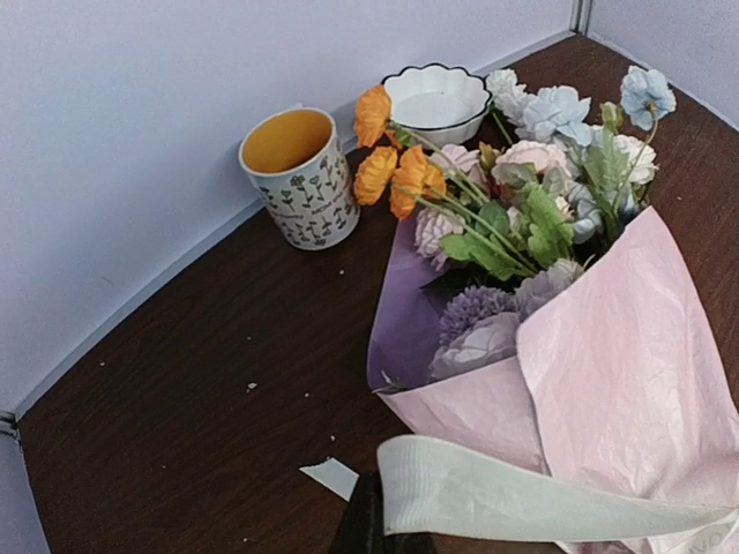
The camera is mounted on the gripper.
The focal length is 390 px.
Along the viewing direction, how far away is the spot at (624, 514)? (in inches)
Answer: around 6.2 in
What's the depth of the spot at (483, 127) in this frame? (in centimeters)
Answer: around 44.4 cm
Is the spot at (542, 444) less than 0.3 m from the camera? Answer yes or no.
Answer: yes
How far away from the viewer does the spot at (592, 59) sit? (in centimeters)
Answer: around 49.5 cm
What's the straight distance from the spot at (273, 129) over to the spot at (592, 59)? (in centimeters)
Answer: around 52.9 cm
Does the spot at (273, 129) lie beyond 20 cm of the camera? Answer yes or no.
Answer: yes
